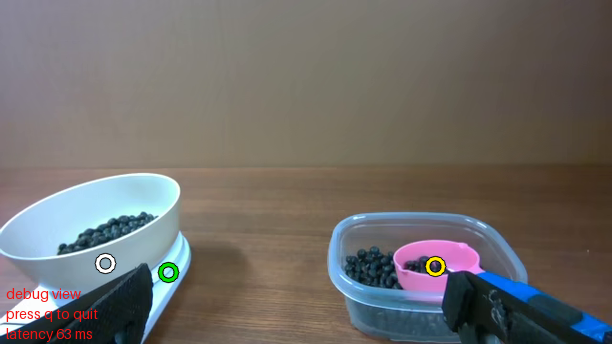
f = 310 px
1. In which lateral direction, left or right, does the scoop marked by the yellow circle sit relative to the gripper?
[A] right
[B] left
A
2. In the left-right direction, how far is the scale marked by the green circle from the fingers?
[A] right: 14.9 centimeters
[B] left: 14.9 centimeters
B
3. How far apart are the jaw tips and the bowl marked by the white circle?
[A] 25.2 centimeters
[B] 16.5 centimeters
A
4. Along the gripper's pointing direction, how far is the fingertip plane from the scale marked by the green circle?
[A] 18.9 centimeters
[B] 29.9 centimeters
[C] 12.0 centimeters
A
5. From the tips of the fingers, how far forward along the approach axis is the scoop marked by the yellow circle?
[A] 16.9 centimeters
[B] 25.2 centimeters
A
